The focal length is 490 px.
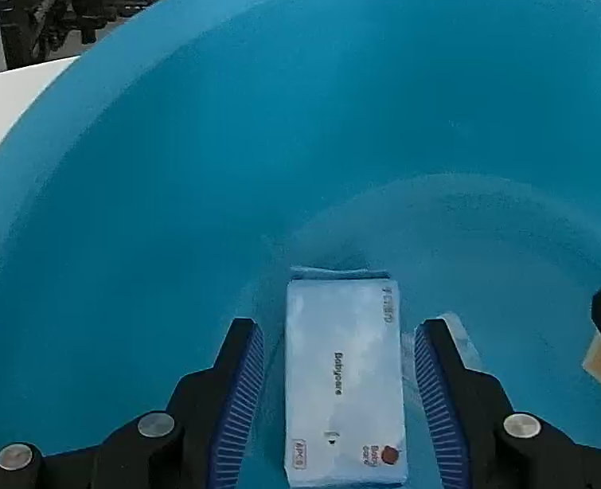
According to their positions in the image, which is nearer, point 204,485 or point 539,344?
point 204,485

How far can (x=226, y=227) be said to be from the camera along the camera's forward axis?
18.0 centimetres

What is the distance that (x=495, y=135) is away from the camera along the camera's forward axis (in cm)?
20.6

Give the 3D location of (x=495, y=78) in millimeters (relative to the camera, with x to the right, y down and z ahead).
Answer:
(83, -70, 189)

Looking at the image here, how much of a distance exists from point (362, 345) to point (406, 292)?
3.9 cm

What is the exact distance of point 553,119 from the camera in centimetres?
19.5

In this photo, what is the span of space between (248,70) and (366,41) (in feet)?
0.158

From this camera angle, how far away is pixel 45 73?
0.258 m

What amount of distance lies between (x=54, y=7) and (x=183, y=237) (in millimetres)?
805

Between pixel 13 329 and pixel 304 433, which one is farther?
pixel 304 433

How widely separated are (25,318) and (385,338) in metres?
0.117

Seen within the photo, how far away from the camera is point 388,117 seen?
0.197 meters

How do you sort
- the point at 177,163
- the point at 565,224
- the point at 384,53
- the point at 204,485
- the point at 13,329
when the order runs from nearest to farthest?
1. the point at 204,485
2. the point at 13,329
3. the point at 177,163
4. the point at 384,53
5. the point at 565,224

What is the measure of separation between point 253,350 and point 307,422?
2.45 inches

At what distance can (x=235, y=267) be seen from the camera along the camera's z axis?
18.6 centimetres

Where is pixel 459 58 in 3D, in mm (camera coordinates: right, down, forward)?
(65, -76, 183)

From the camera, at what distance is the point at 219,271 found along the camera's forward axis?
181mm

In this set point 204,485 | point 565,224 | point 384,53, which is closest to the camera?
point 204,485

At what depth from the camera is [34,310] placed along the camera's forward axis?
0.114 meters

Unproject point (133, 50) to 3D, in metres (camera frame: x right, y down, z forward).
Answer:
(-0.051, -0.057, 0.132)

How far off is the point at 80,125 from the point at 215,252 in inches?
2.87

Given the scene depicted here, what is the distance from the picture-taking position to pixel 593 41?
0.547 feet

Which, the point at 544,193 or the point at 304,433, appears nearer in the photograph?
the point at 304,433
